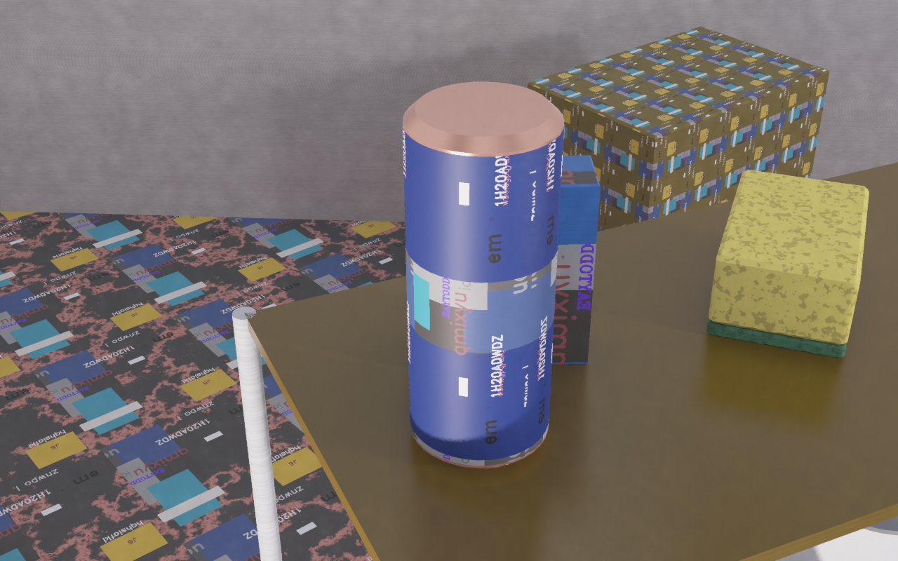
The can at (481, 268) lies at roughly 0.39 m from the camera.
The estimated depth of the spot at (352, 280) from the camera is 3.13 m.
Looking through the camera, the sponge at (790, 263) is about 0.49 m away.
